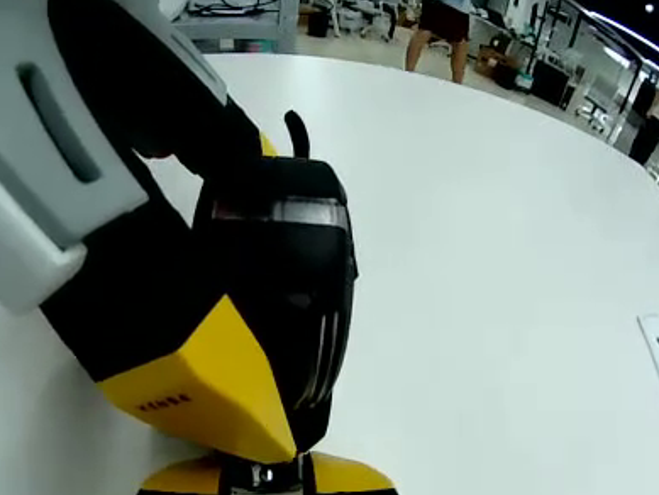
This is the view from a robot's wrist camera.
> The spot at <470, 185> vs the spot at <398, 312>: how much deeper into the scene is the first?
Approx. 10.7 cm.
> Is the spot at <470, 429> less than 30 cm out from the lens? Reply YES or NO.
YES.
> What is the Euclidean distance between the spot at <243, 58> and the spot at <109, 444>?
Approx. 48.1 cm.
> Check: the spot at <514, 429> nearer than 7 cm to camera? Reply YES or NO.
NO.
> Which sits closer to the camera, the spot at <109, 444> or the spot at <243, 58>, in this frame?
The spot at <109, 444>.
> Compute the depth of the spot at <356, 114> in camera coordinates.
Approx. 34.0 cm.
